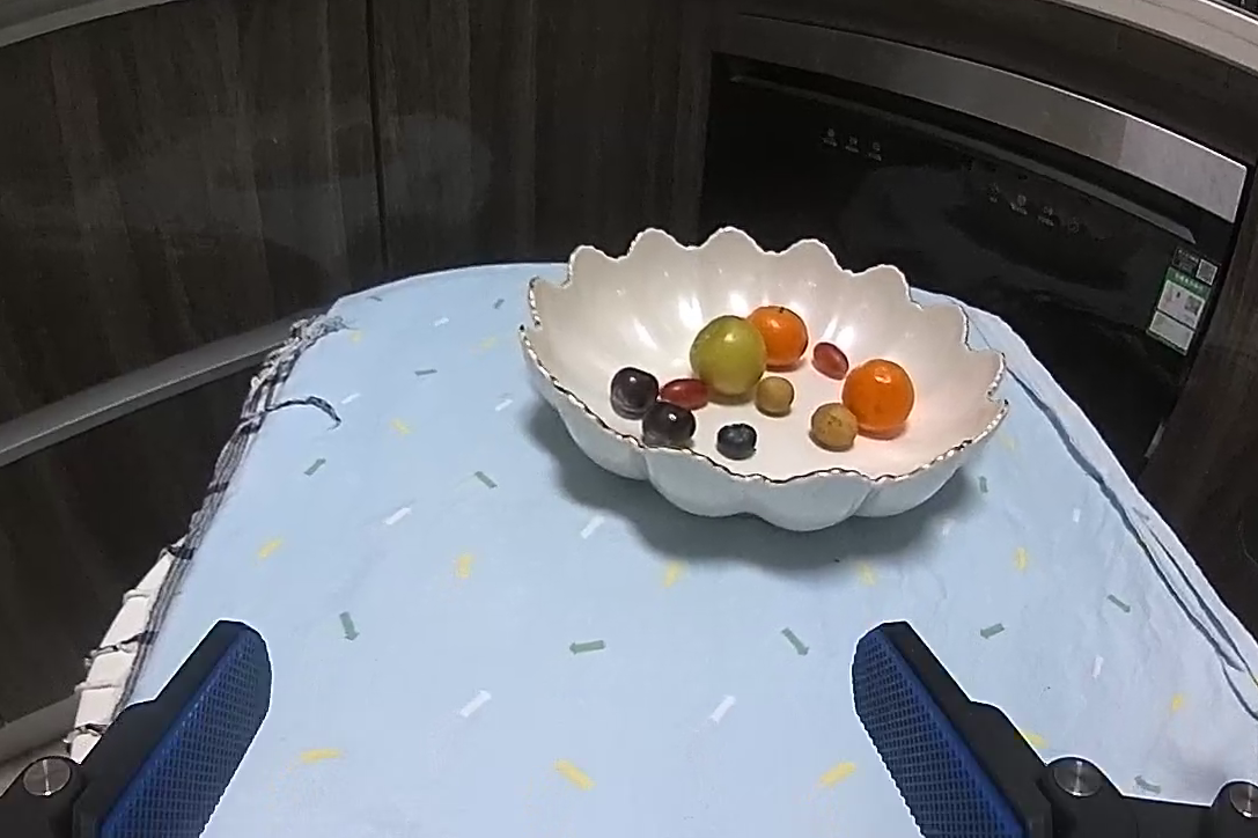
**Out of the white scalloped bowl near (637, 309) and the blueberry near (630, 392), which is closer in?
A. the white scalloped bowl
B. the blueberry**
B.

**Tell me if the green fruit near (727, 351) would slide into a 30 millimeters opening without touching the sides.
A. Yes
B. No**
B.

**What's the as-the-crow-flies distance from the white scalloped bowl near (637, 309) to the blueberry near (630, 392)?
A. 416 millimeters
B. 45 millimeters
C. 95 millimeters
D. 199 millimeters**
C.

